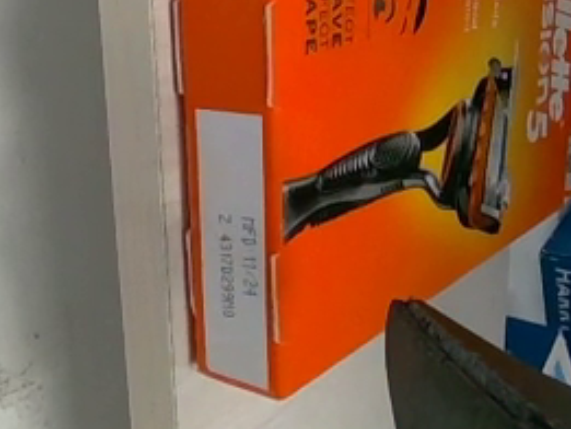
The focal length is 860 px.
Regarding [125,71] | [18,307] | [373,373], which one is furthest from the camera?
[373,373]

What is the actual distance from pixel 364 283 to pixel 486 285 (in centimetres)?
14.7

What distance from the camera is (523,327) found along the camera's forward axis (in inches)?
21.08

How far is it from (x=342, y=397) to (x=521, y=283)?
1.073ft

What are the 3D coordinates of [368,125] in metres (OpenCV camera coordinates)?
(0.018, -0.020, 0.199)

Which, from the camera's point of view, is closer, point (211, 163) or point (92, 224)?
point (211, 163)

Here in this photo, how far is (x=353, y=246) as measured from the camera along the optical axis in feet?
0.66

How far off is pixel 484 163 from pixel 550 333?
30.1 cm

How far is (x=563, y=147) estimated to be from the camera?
315 mm

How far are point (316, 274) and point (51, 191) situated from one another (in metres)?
0.09

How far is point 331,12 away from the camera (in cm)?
18.0

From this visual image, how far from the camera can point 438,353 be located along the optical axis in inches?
4.85

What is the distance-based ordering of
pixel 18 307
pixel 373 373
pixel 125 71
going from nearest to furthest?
1. pixel 125 71
2. pixel 18 307
3. pixel 373 373

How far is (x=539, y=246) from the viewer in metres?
0.58

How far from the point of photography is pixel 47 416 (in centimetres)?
25.2

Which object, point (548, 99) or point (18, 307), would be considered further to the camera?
point (548, 99)

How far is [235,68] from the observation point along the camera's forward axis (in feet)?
0.56

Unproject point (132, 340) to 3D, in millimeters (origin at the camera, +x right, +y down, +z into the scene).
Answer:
(-36, 29, 199)

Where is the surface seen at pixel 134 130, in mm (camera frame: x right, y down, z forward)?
(-32, -18, 182)

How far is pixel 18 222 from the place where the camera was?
232 mm

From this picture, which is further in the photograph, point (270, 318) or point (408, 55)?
point (408, 55)

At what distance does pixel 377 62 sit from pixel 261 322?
0.211 feet

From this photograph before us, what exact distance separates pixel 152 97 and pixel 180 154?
1.4 centimetres
